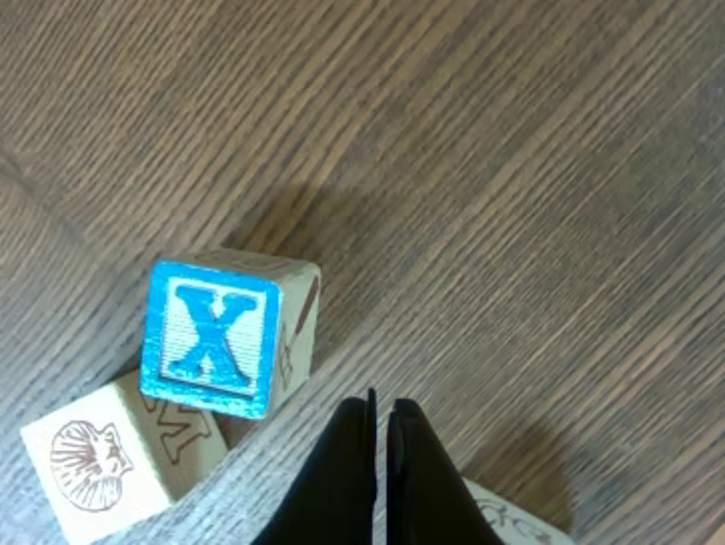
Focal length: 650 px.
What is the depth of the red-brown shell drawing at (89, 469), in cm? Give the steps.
Actual span ≈ 1.9 cm
Endpoints: (84, 510), (95, 427)
Span in pixels = √((95 - 84)² + (510 - 427)²) = 84 px
Depth = focal length × actual span / span in pixels = 650 × 1.9 / 84 = 14.7 cm
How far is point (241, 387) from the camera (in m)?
0.135
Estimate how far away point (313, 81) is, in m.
0.163
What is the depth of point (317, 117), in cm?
16.3
